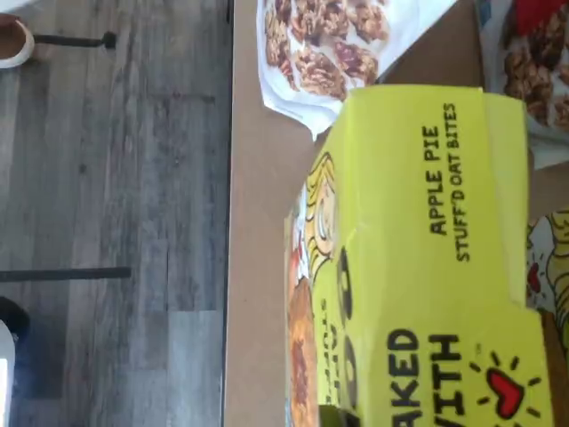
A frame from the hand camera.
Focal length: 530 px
tan board position in the image ... (258,222)
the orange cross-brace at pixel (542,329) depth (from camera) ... not visible
point (80,350) z-depth ... 93.5 centimetres
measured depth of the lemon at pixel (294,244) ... no lemon visible
viewer distance to point (476,59) ... 32.8 centimetres
